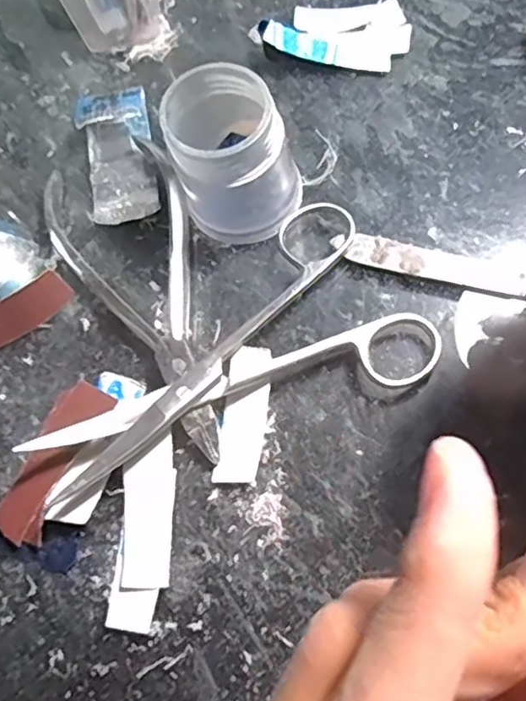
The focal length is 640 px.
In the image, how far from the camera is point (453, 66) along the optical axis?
25.9cm

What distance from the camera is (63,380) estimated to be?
0.24 meters

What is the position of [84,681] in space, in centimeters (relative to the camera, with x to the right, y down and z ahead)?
(-5.3, 10.1, 20.5)

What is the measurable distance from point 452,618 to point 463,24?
26.4 centimetres

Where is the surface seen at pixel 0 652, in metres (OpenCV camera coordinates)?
(-0.080, 0.094, 0.212)

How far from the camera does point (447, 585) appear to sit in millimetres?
80

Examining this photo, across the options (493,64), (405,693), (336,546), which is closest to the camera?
(405,693)

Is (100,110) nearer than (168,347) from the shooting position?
No

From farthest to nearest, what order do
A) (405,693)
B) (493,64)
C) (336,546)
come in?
(493,64), (336,546), (405,693)

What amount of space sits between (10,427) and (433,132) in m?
0.20

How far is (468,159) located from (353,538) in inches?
5.96

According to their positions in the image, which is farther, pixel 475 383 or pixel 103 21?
pixel 103 21

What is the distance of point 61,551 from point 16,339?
0.257 feet

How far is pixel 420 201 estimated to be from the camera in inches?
9.48

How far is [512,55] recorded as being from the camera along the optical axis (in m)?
0.26

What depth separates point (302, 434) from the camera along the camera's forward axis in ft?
0.72

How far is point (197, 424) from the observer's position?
0.712 ft

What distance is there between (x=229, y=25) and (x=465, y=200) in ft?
0.44

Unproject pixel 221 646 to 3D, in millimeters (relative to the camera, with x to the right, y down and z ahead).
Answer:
(-12, 91, 202)

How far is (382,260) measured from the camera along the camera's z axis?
231 mm

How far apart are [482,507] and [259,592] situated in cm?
13.7

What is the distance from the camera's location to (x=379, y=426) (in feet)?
0.71

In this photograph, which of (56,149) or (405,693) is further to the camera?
(56,149)
